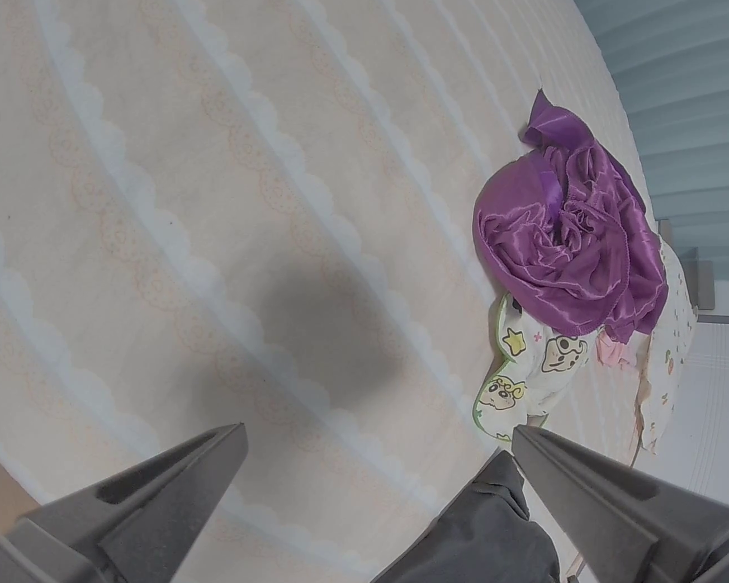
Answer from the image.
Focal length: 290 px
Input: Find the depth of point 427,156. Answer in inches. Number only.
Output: 7.9
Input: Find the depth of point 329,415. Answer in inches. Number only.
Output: 6.5
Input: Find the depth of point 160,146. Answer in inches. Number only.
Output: 4.6
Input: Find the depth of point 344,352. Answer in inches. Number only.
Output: 6.7
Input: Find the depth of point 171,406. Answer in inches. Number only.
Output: 4.8
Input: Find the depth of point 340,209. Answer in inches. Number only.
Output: 6.6
